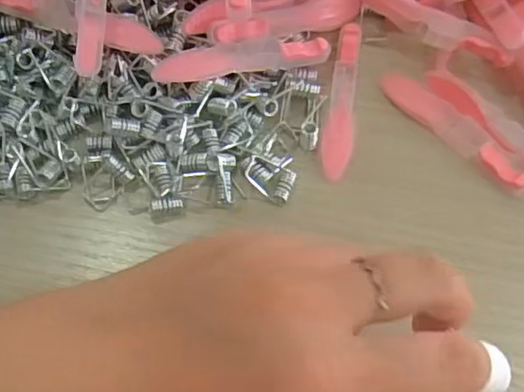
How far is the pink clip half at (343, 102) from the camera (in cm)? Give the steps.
Edge pixels: (348, 23), (333, 182)
Actual size ≈ 7.2 cm
Apparent size = √((348 − 333)² + (182 − 23)²) = 160 px
Focal length ≈ 580 px
Depth = focal length × actual size ÷ apparent size = 580 × 7.2 ÷ 160 = 26.1 cm
